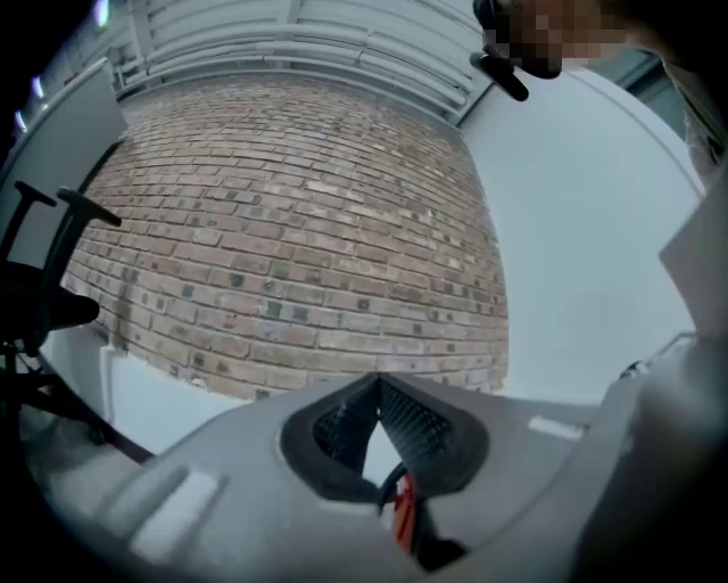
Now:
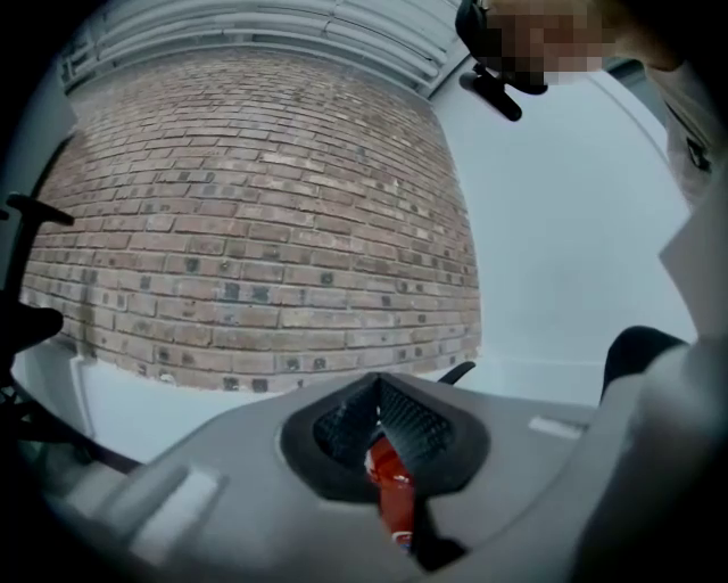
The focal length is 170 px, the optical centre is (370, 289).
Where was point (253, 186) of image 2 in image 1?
[298, 212]
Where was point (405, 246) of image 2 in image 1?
[437, 276]
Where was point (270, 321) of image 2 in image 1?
[307, 341]
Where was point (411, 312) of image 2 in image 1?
[440, 341]
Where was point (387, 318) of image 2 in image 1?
[417, 345]
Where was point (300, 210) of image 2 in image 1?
[342, 238]
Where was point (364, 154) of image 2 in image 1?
[400, 185]
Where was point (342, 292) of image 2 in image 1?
[377, 318]
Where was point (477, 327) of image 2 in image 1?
[504, 358]
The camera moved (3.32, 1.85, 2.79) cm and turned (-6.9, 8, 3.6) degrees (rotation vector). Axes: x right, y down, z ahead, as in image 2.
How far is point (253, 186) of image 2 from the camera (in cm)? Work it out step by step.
Same point in image 1: (298, 212)
Lens distortion: too large to triangulate
Depth by eye ≈ 40.7 cm
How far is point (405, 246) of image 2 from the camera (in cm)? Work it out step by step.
Same point in image 1: (437, 276)
Lens distortion: small
Without the rotation = (437, 276) rotated by (6.9, -8, -3.6) degrees = (410, 253)
Shift in y = 253 − 246 = 7 px, too small to triangulate
Depth by eye ≈ 62.1 cm
